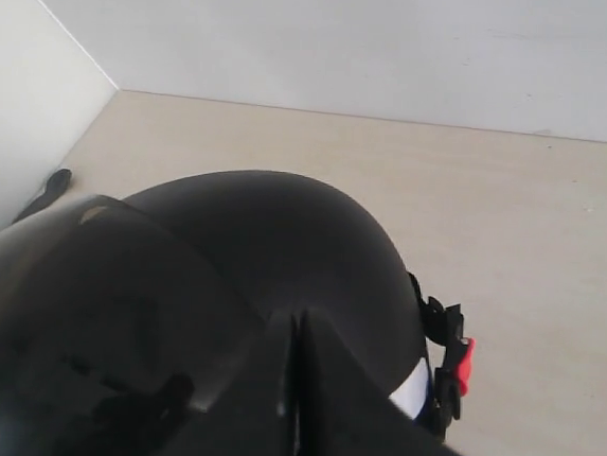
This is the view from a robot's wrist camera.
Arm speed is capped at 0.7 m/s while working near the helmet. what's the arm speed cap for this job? The arm speed cap is 0.7 m/s.
Distance of the red strap buckle at (465, 361) relative to the helmet shell at (278, 239) (cm)? Digits only. 13.3
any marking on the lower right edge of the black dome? A white patch
Depth reading at the helmet shell at (278, 239) (cm)? Digits only. 23.1
The spot at (534, 398) and the red strap buckle at (465, 361): which one is nearer to the camera? red strap buckle at (465, 361)
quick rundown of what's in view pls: A large, rounded black object that looks like a helmet fills the lower left, with black strap hardware and a red piece at its right edge. It sits on a plain beige surface with pale walls behind and to the left. A small dark item is by the left wall.
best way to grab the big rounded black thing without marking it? Use soft, wide contact and a gentle grip, since the smooth curved surface could slip or scratch.
